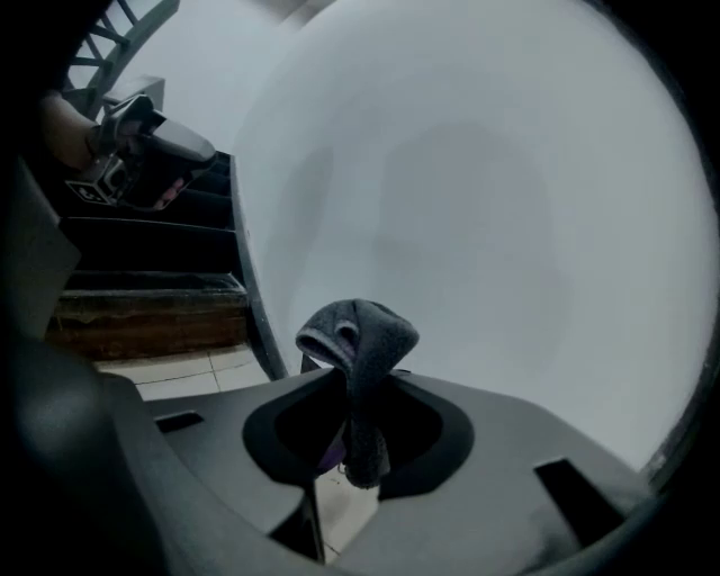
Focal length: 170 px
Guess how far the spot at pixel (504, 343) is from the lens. 12.9cm
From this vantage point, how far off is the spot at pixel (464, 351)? 15.2cm
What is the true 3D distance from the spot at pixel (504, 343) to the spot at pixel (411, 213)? 17.5cm
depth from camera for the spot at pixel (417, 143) 18.2cm
